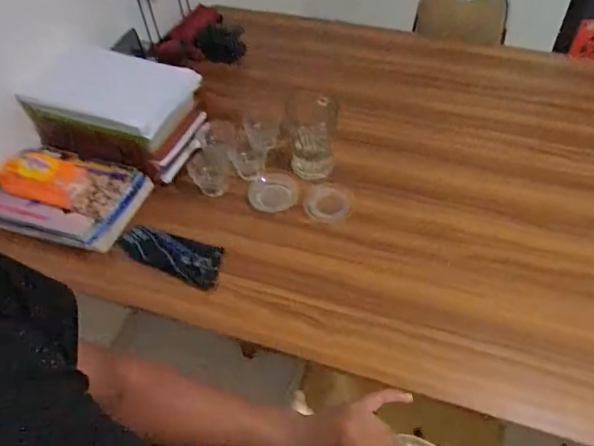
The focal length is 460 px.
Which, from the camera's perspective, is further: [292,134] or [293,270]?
[292,134]

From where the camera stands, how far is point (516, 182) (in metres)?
1.260

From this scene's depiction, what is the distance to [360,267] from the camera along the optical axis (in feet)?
3.371

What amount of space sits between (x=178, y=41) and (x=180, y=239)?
0.977 m

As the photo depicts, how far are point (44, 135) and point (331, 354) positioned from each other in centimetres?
92.3

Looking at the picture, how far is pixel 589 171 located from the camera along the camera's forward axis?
1.271 m

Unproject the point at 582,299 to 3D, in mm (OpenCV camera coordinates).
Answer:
(624, 167, 977)

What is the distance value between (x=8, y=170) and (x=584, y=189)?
57.41 inches

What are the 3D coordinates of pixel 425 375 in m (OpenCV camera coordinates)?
(0.242, 0.285, 0.862)

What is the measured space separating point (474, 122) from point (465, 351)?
79.9cm

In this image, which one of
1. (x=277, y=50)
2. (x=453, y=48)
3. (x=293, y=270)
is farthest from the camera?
(x=277, y=50)

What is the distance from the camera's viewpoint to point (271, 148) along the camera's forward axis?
1.299 meters

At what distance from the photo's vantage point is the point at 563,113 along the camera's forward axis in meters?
1.494

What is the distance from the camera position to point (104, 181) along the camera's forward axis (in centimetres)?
117.7

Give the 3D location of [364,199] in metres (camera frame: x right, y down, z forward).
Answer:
(0.172, -0.059, 1.154)

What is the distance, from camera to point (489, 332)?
2.982ft

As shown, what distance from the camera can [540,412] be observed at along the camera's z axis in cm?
80.9

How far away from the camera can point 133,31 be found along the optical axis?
5.506 feet

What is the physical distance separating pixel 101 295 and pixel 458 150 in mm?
1039

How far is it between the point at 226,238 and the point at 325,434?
2.163 ft

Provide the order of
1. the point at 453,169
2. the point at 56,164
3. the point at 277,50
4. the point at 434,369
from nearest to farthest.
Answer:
1. the point at 434,369
2. the point at 56,164
3. the point at 453,169
4. the point at 277,50

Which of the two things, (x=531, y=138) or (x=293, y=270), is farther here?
(x=531, y=138)
